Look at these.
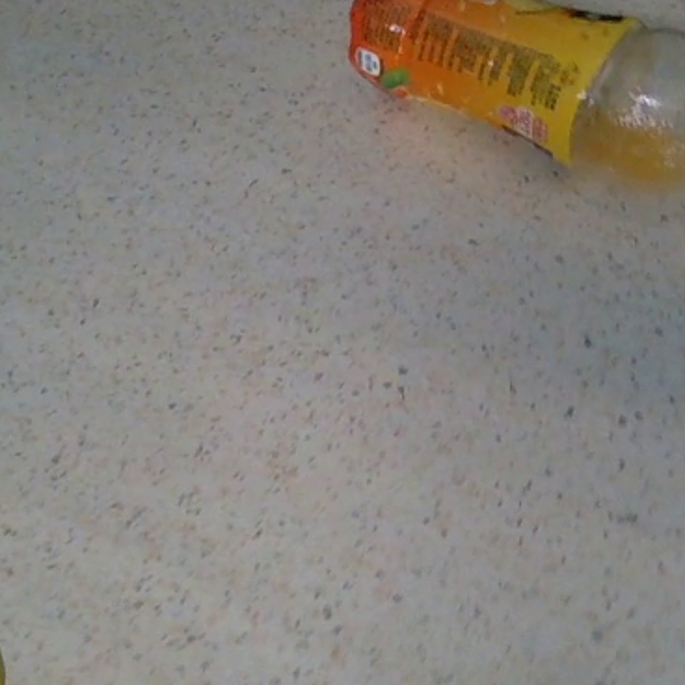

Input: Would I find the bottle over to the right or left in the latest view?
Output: Right
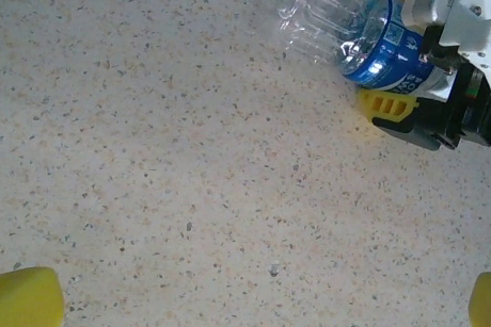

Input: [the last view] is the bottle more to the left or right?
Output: Right
